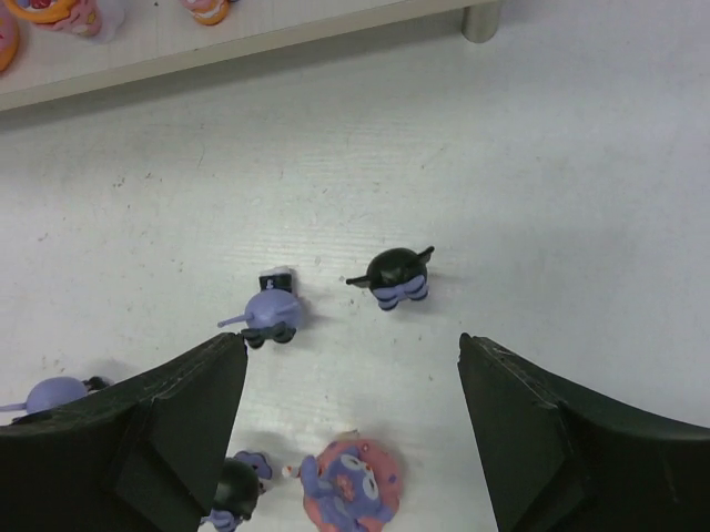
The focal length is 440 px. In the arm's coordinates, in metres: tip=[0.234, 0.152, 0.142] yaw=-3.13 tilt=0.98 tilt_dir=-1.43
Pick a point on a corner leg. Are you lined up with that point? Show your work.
Corner leg: pixel (482, 17)
Going straight down, the gripper lands at: (387, 314)
Gap right in the picture: about 0.065 m
Gap up in the picture: about 0.195 m
Picture right, in the arm's axes = (cos(yaw), sin(yaw)) = (cos(-3.13), sin(-3.13)) = (-1.000, -0.012)
Picture up, in the arm's axes = (-sin(yaw), cos(yaw)) = (0.012, -1.000)
Move = gap right * picture right + gap up * picture up = 0.065 * (-1.000, -0.012) + 0.195 * (0.012, -1.000) = (-0.063, -0.196) m
Target = tip + move = (0.234, 0.152) + (-0.063, -0.196) = (0.171, -0.044) m
Distance to move = sqrt((-0.063)^2 + (-0.196)^2) = 0.206 m
Lined up (within 0.02 m)? 0.206 >= 0.02, so no
